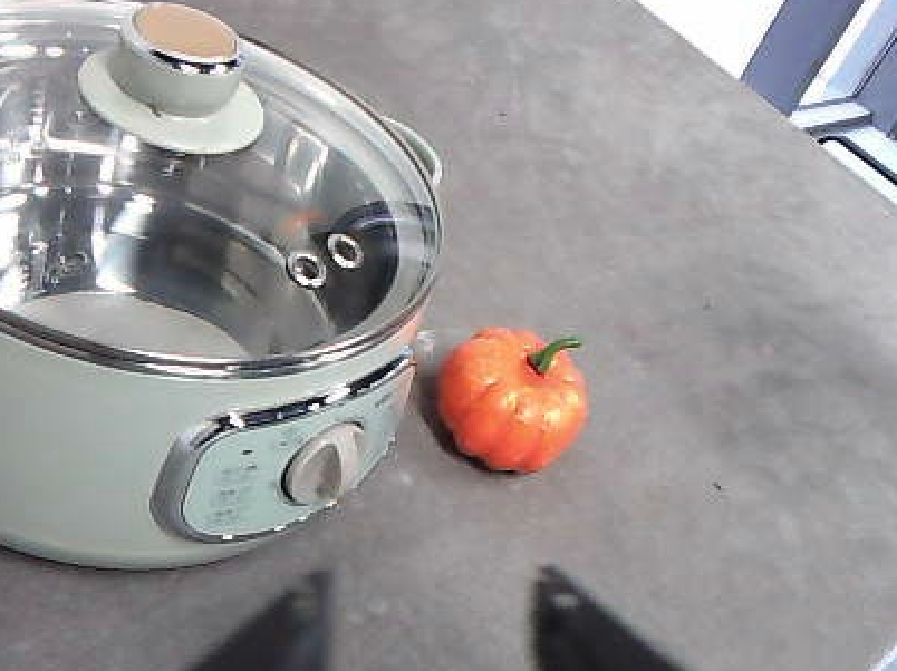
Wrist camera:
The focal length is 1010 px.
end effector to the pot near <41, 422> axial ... 21.4 centimetres.
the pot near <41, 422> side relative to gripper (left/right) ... Left.
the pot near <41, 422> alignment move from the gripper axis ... 13.6 centimetres to the left, 6.0 centimetres down.
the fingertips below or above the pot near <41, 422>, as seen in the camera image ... Below.
